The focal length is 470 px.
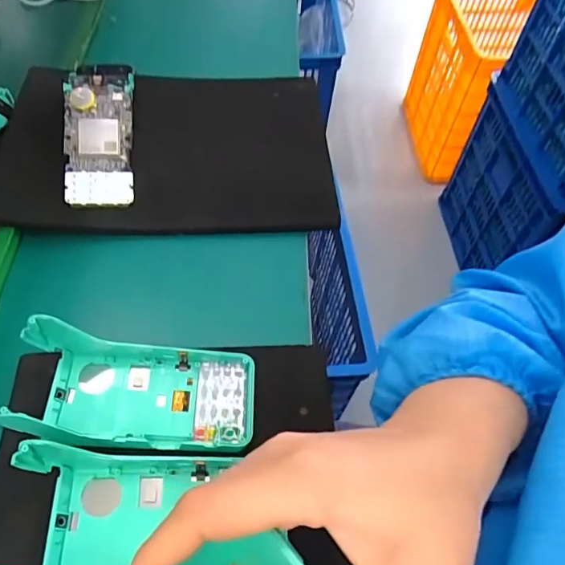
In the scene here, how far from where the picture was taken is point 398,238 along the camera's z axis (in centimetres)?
168.3

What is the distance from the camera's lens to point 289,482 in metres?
0.17

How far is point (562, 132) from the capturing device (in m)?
1.04

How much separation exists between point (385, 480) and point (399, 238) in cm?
155.8

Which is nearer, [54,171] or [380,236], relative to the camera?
[54,171]

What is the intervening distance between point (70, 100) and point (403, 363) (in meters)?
0.41

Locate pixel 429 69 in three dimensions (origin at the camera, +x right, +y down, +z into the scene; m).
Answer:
(0.442, -0.654, 1.621)

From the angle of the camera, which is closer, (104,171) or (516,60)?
(104,171)

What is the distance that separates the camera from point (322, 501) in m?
0.17

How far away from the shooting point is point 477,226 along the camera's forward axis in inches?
52.38

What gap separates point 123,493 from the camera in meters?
0.30

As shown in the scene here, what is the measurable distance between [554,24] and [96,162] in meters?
1.01

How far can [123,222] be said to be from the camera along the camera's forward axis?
0.45 metres

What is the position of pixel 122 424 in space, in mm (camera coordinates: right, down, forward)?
(-118, 105, 328)

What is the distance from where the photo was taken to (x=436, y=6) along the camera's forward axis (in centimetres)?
154.9

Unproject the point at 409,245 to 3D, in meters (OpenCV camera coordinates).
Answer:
(0.425, -0.118, 1.735)

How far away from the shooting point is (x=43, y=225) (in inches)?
17.09

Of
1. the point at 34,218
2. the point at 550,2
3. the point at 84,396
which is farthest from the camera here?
the point at 550,2

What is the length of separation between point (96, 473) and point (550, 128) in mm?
1117

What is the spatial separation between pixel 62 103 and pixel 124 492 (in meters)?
0.39

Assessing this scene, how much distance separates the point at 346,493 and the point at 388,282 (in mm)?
1640

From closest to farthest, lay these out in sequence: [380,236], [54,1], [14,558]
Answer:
1. [14,558]
2. [54,1]
3. [380,236]

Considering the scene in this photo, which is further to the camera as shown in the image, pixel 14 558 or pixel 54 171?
pixel 54 171
